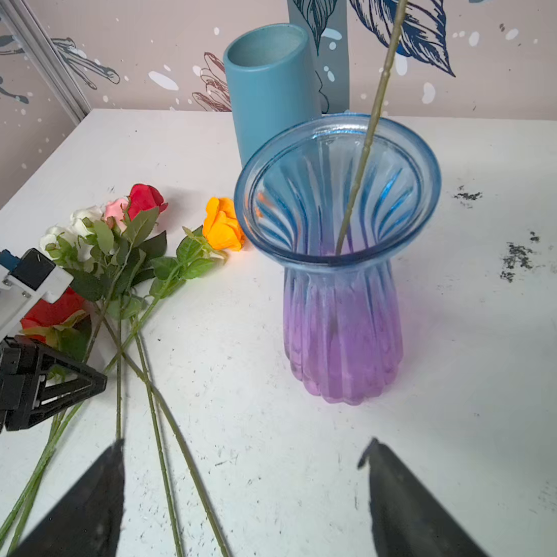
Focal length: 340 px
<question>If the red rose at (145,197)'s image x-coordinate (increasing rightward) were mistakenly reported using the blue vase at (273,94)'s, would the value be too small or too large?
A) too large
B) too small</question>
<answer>A</answer>
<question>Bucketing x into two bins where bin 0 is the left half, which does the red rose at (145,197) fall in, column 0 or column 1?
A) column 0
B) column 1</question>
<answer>A</answer>
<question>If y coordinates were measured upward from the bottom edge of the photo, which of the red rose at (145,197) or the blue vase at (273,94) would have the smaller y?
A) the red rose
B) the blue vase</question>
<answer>A</answer>
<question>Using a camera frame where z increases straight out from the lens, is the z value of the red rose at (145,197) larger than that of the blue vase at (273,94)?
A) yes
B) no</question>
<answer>A</answer>
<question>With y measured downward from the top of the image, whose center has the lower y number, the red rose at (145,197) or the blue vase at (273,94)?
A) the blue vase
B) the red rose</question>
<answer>A</answer>
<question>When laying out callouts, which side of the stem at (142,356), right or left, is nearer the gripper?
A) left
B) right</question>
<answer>B</answer>
